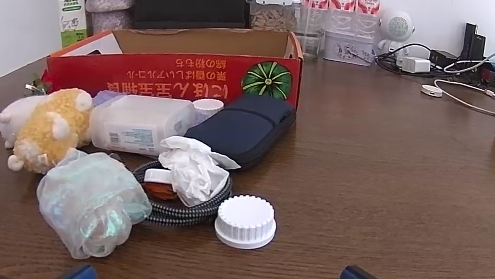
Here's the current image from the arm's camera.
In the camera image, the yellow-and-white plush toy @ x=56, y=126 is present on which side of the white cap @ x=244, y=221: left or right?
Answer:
left
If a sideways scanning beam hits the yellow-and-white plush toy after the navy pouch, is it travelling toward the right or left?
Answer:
left
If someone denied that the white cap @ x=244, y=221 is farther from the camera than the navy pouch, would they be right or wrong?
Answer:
right
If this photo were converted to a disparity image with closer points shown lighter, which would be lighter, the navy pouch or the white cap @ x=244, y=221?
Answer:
the white cap
